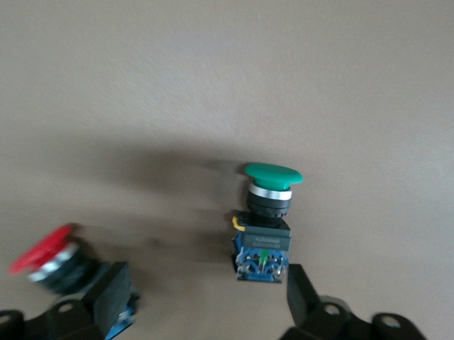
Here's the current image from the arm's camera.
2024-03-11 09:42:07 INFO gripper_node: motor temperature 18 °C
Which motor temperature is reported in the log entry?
18 °C
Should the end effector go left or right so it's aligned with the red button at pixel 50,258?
Left.
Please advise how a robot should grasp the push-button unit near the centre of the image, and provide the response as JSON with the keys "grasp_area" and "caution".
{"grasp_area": "the sides of the rigid body below the cap", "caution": "avoid pressing the cap and apply moderate force to the housing"}
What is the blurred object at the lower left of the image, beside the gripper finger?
A red mushroom-head push button.
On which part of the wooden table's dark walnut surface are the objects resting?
The surface is not dark; it is plain and light greyish.
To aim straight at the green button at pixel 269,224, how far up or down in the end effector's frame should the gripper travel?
Up by 2 cm.
